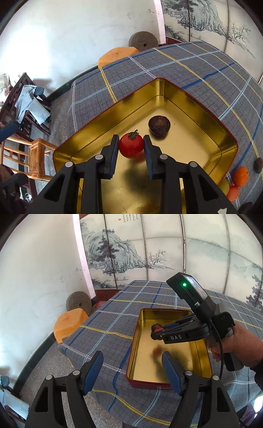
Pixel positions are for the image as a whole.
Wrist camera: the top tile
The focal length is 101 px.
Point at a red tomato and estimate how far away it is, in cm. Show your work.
Pixel: (130, 145)
Endpoints: (124, 134), (137, 155)
Apparent size = √((137 − 124)² + (155 − 134)²) = 25 px
Real size ≈ 2.8 cm
Distance from the camera = focal length × real size / apparent size = 101 × 2.8 / 25 = 11.3 cm
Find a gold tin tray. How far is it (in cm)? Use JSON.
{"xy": [193, 105], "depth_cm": 13.1}
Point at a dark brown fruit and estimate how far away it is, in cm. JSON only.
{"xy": [159, 126], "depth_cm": 14.3}
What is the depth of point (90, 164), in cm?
6.8
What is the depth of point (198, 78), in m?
0.206
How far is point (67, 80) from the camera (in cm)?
133.6
